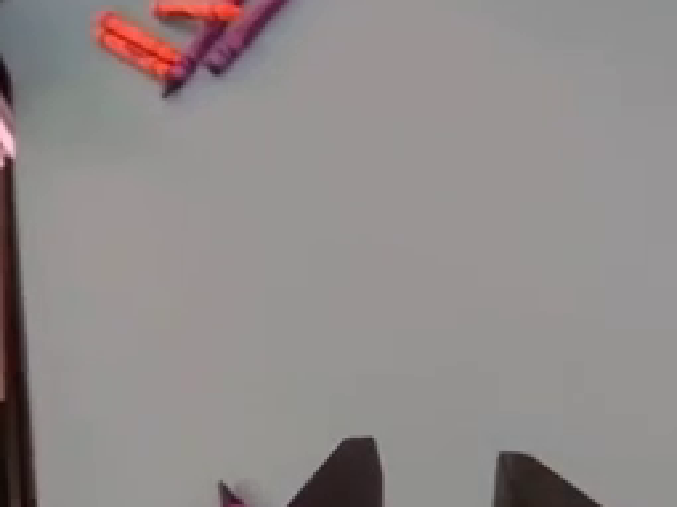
Which is closer to where the photo was taken from, the point at (x=91, y=396) or the point at (x=250, y=444)? Answer in a sentence.
Of the point at (x=91, y=396) and the point at (x=250, y=444), the one in front from the camera's view is the point at (x=250, y=444).
Depth to the point at (x=362, y=221), please. [mm] Answer in a sentence.
The distance between the camera and the point at (x=362, y=221) comes out to 333 millimeters.
Quick check: how far is the point at (x=378, y=30) from the point at (x=362, y=221)? [mm] Answer in a sentence.
Between the point at (x=378, y=30) and the point at (x=362, y=221), the distance is 102 millimeters.
what is distance of the point at (x=195, y=290) to the camera
[mm] Answer in a sentence.
Along the camera's viewing axis, the point at (x=195, y=290) is 358 millimeters out.
Estimate how far from the lens the point at (x=378, y=30) is. [mm] Answer in a sentence.
The depth of the point at (x=378, y=30) is 389 millimeters.
Camera distance of the point at (x=179, y=295)? [mm] Answer in a sentence.
From where the picture was taken, the point at (x=179, y=295) is about 361 millimeters away.
what is distance of the point at (x=327, y=277) to the camera
[mm] Answer in a sentence.
The estimated depth of the point at (x=327, y=277) from the camera is 326 millimeters.
need distance the point at (x=91, y=396) to the point at (x=195, y=290)
[mm] Answer in a sentence.
The actual distance between the point at (x=91, y=396) and the point at (x=195, y=290) is close to 61 millimeters.
